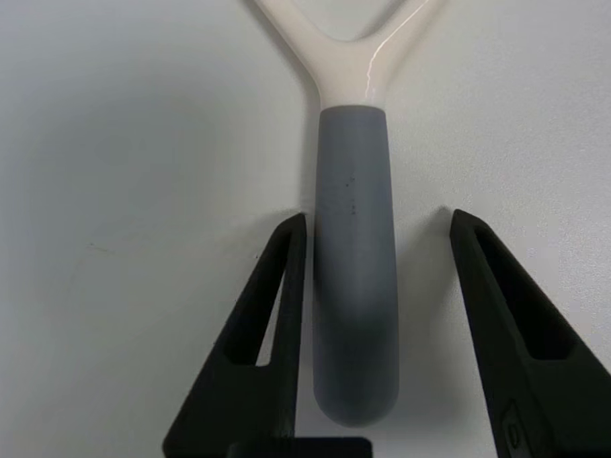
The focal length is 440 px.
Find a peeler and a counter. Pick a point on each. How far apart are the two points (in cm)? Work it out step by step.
Peeler: pixel (353, 256), depth ≈ 11.9 cm
Counter: pixel (81, 201), depth ≈ 13.3 cm
Gap across the image ≈ 8.6 cm
Depth gap = 13.3 - 11.9 = 1.4 cm
Straight-line distance = √(gap across the image² + depth gap²) = √(8.6² + 1.4²) = 8.7 cm
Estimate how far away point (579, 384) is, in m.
0.078
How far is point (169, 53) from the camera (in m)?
0.128
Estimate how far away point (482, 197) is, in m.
0.127
